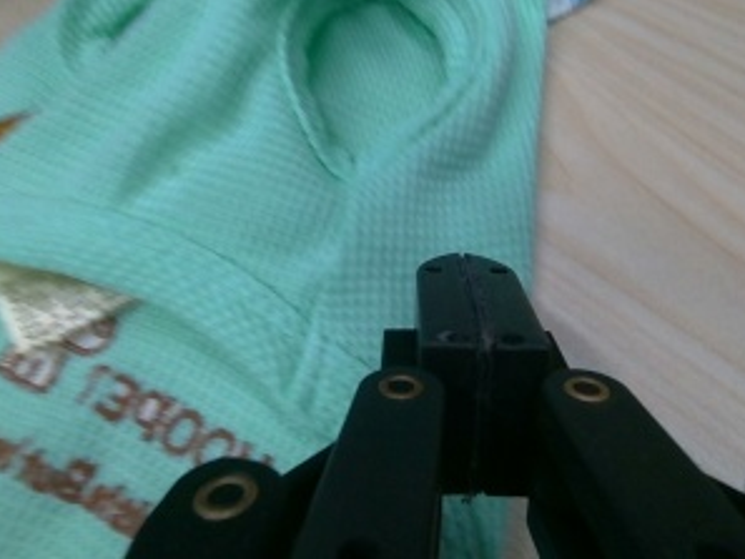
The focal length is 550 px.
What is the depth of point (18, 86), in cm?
15.4
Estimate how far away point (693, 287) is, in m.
0.123
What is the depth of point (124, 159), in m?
0.112
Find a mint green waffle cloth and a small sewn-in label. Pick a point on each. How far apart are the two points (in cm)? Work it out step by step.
Mint green waffle cloth: pixel (272, 146), depth: about 11.5 cm
Small sewn-in label: pixel (48, 304), depth: about 10.0 cm
Gap across the image: about 5.0 cm
Depth gap = 11.5 - 10.0 = 1.5 cm
Straight-line distance = sqrt(gap across the image^2 + depth gap^2) = sqrt(5.0^2 + 1.5^2) = 5.2 cm
